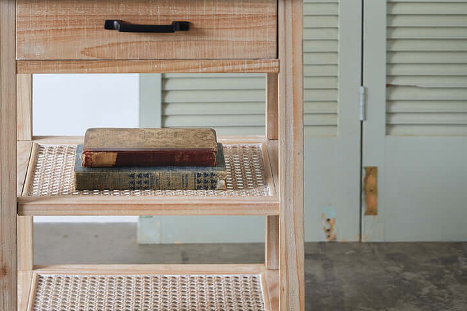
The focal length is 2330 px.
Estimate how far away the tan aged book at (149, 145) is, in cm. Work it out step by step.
Endpoints: (82, 147), (217, 147)
True span ≈ 21.0 cm
Apparent span = 217 - 82 = 135 px
Distance from the camera = focal length · true span / apparent span = 2330 · 21.0 / 135 = 362.4 cm
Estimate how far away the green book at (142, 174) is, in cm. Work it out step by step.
Endpoints: (74, 169), (226, 167)
True span ≈ 23.3 cm
Apparent span = √((226 - 74)² + (169 - 167)²) = 152 px
Distance from the camera = focal length · true span / apparent span = 2330 · 23.3 / 152 = 357.2 cm
